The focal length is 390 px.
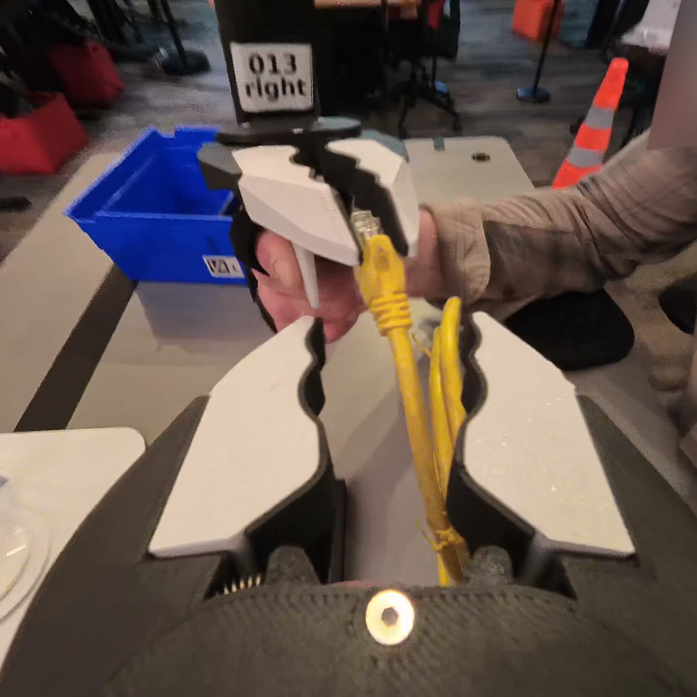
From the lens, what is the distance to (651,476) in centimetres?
6.5

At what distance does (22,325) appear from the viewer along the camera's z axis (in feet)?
1.595

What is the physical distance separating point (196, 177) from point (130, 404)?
14.31 inches

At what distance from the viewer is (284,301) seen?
215 millimetres

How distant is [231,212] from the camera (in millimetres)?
495

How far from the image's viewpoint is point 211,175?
160mm

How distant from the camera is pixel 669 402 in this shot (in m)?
0.353

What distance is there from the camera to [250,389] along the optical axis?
0.096 metres

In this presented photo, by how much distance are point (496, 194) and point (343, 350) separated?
1.264ft

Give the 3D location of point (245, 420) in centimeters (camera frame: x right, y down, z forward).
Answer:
(-2.2, 1.6, 8.7)

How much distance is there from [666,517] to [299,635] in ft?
0.199

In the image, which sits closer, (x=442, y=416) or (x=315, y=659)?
(x=315, y=659)

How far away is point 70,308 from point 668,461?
0.654 meters

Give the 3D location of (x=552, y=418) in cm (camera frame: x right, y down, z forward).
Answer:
(4.5, 1.5, 7.9)

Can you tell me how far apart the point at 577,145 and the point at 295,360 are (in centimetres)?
156.3

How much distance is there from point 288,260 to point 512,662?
151 mm

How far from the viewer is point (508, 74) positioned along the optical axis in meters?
2.985

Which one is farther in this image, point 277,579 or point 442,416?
point 442,416

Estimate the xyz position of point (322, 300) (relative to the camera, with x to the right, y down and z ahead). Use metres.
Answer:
(-0.013, -0.025, 0.207)

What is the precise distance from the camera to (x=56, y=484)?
13.90 inches
